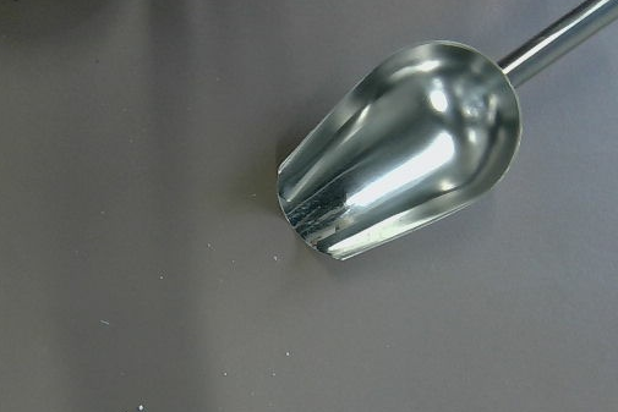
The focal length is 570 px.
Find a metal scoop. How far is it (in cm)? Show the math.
Position in the image: (425, 135)
Edge pixels: (419, 45), (518, 144)
Span in the image = √((518 - 419)² + (144 - 45)²) = 140 px
Actual span ≈ 8.0 cm
Distance from the camera = focal length × actual span / span in the image = 570 × 8.0 / 140 = 32.6 cm
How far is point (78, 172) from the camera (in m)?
0.36
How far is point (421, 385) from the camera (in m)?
0.37
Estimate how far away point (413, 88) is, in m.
0.33
